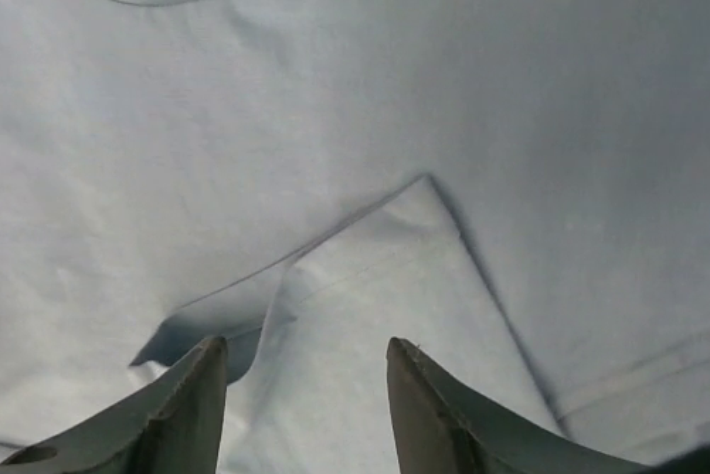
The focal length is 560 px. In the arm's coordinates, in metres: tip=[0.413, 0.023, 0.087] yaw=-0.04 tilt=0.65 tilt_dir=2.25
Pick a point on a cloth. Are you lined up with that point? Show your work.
Cloth: pixel (81, 162)
Where the gripper would land if it went straight down: (394, 260)
Gap right in the picture ~ -0.161 m
Gap up in the picture ~ 0.024 m
Picture right, in the arm's axes = (cos(yaw), sin(yaw)) = (cos(-0.04), sin(-0.04)) = (0.999, -0.040)
Picture up, in the arm's axes = (-sin(yaw), cos(yaw)) = (0.040, 0.999)
Move = gap right * picture right + gap up * picture up = -0.161 * (0.999, -0.040) + 0.024 * (0.040, 0.999) = (-0.160, 0.030) m
New position = tip + move = (0.413, 0.023) + (-0.160, 0.030) = (0.253, 0.053) m
Length of the move = sqrt((-0.160)**2 + 0.030**2) = 0.163 m
Lined up (within 0.02 m)? 0.163 >= 0.02, so no
